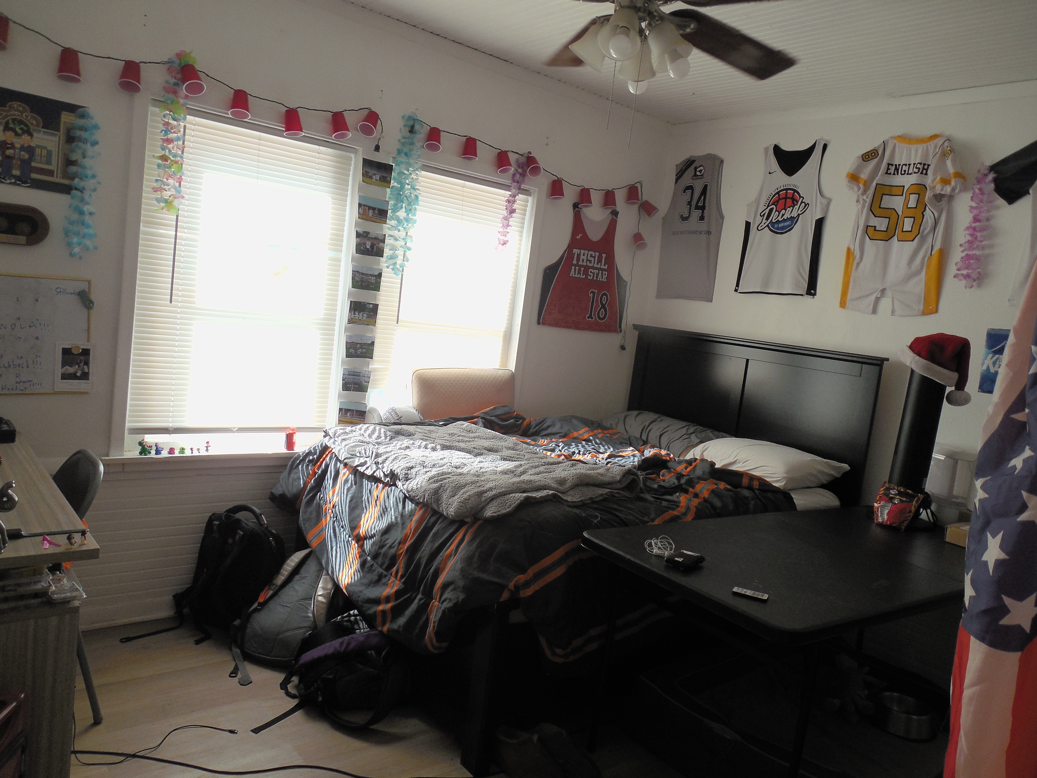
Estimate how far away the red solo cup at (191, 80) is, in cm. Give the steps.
Edge pixels: (183, 64), (199, 95)
Real span ≈ 13.2 cm
Span in pixels = √((199 − 183)² + (95 − 64)²) = 35 px
Focal length ≈ 750 px
Distance from the camera = focal length × real span / span in pixels = 750 × 13.2 / 35 = 282.9 cm
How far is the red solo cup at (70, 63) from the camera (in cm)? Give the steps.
Edge pixels: (69, 47), (69, 81)
Real span ≈ 11.2 cm
Span in pixels = 81 − 47 = 34 px
Distance from the camera = focal length × real span / span in pixels = 750 × 11.2 / 34 = 247.1 cm
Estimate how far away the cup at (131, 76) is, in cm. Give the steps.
Edge pixels: (129, 59), (129, 92)
Real span ≈ 11.6 cm
Span in pixels = 92 − 59 = 33 px
Distance from the camera = focal length × real span / span in pixels = 750 × 11.6 / 33 = 263.6 cm
